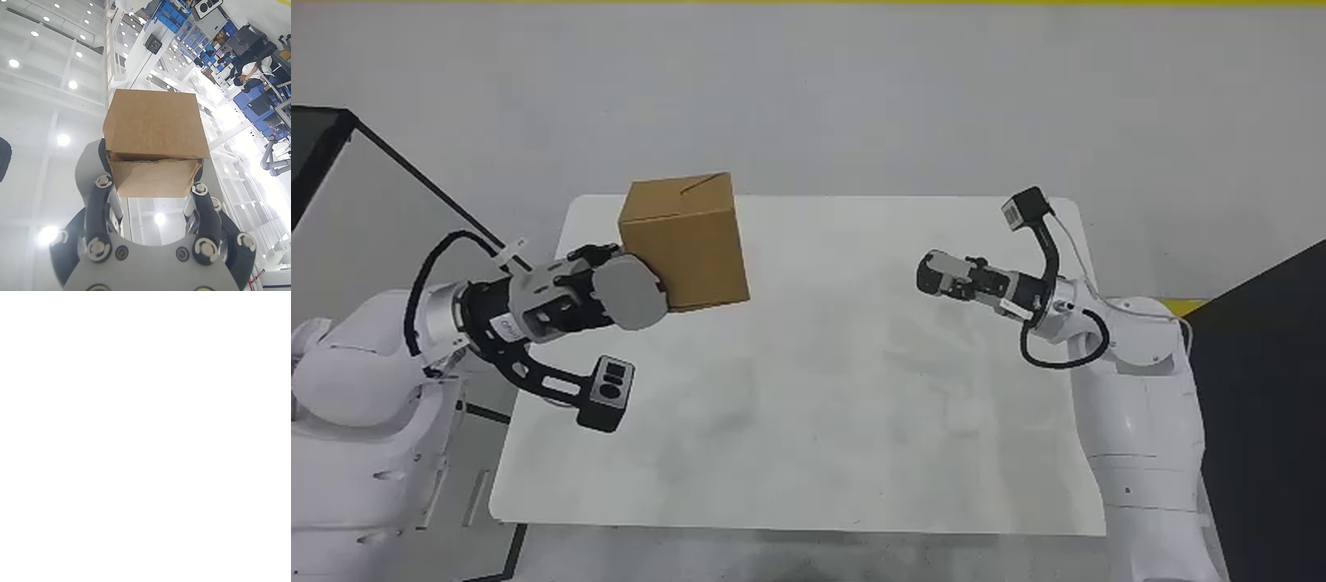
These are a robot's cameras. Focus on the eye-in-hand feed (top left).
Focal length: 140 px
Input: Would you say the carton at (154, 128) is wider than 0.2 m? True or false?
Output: False.
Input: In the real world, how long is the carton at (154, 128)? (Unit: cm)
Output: 10.3 cm or so.
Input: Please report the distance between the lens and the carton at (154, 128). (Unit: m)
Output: Its depth is about 0.107 m.
